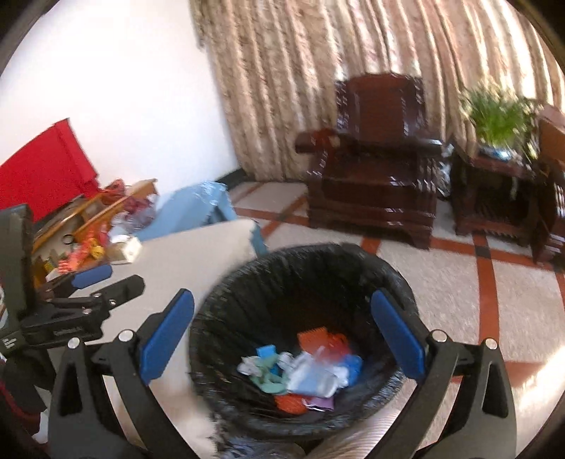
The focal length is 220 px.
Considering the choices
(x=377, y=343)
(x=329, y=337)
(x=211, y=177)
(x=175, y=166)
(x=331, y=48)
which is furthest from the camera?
(x=211, y=177)

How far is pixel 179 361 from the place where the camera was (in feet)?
0.891

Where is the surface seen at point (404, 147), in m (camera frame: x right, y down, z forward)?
(0.844, -0.590, 1.260)

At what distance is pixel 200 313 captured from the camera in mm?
318

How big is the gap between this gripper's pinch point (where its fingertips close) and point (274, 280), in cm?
29.1

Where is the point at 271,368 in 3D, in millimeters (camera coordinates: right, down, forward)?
(-26, 302, 410)

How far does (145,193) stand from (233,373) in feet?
5.247

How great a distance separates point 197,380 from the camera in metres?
0.208

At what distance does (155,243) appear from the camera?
647mm

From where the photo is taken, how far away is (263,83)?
180.5 cm

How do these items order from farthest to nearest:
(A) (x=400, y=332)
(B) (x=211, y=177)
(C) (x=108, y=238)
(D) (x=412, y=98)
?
1. (B) (x=211, y=177)
2. (D) (x=412, y=98)
3. (C) (x=108, y=238)
4. (A) (x=400, y=332)

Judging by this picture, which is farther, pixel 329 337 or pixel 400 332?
pixel 329 337

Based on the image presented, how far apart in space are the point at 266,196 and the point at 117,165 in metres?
1.515

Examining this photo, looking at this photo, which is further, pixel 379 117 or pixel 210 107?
pixel 210 107

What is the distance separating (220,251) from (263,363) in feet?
0.940

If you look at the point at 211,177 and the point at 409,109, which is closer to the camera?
the point at 409,109

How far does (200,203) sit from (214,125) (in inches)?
71.12

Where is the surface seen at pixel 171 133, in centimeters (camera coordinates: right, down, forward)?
(-117.9, -102.6, 189.2)

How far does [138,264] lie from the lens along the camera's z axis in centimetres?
55.4

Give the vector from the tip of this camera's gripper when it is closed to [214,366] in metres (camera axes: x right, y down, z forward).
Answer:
(-0.101, 0.159, 0.129)

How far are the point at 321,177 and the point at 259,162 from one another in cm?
138.1

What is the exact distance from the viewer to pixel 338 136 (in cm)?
148.1

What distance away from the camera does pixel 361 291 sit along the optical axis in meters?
0.344

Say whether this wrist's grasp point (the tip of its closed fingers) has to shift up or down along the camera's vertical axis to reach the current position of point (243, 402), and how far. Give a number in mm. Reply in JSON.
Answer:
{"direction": "down", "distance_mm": 187}

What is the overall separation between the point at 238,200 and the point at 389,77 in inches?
70.29

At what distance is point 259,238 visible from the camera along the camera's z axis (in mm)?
686

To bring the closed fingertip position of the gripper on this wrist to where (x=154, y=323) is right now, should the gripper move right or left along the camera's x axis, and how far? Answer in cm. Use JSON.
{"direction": "left", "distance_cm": 6.5}
